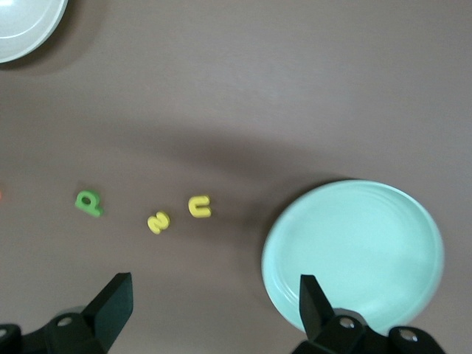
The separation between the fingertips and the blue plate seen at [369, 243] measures 24 centimeters.
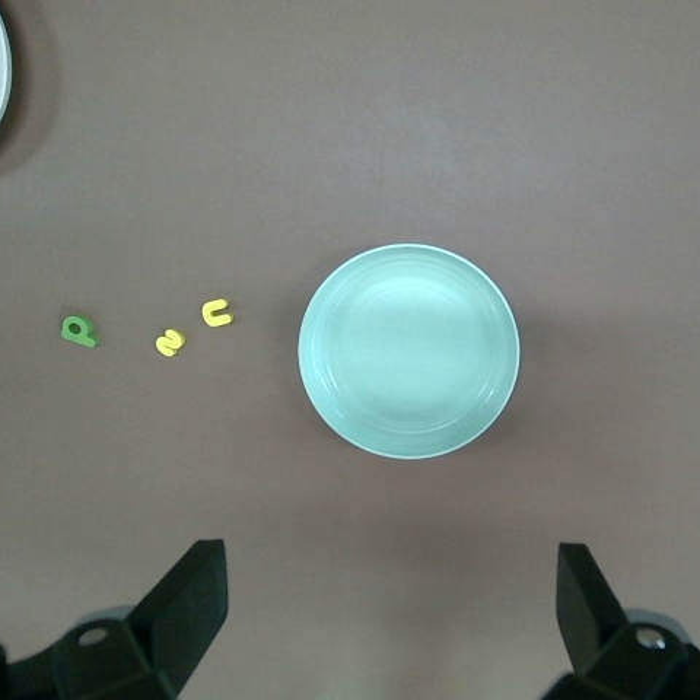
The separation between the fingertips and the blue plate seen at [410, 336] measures 37 centimeters.
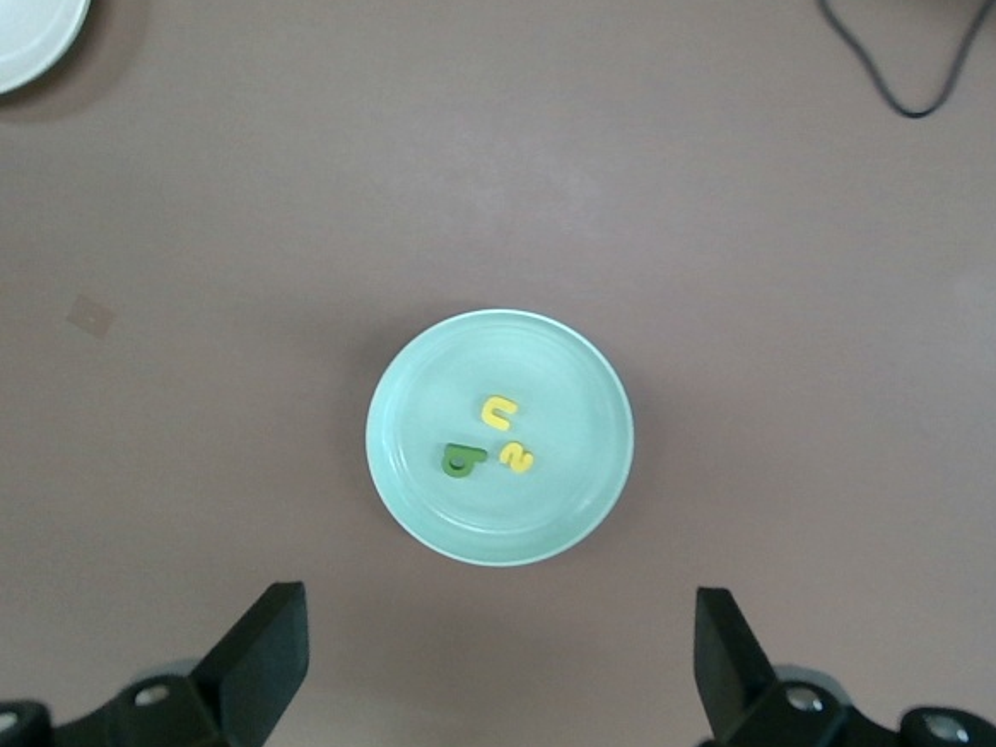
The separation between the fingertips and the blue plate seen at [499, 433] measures 35 centimeters.
